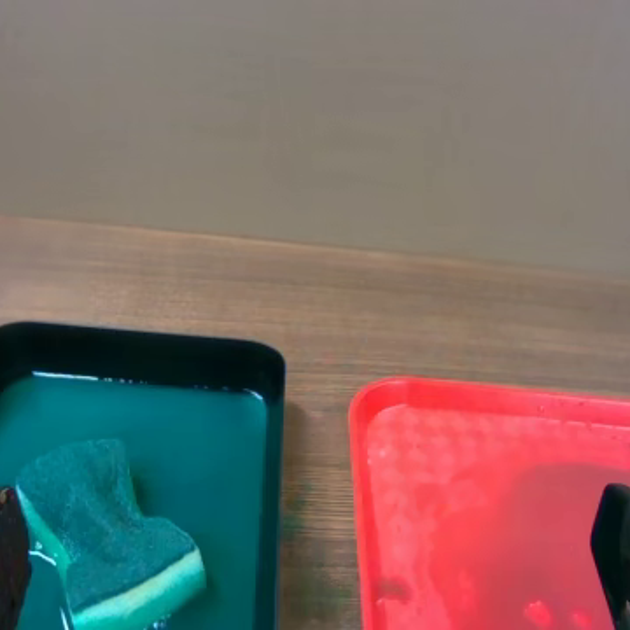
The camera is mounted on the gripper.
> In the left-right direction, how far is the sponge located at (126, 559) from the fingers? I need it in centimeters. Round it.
left: 8 centimetres
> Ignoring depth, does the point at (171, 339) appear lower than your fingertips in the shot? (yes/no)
no
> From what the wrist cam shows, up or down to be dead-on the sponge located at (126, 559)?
down
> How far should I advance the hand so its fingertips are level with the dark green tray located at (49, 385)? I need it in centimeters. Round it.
roughly 24 centimetres
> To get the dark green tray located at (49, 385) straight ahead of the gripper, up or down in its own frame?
down
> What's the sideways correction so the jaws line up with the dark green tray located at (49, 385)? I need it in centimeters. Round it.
left: 17 centimetres
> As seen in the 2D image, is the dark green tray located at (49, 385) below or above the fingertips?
above
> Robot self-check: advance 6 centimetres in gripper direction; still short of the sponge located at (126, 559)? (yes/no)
yes
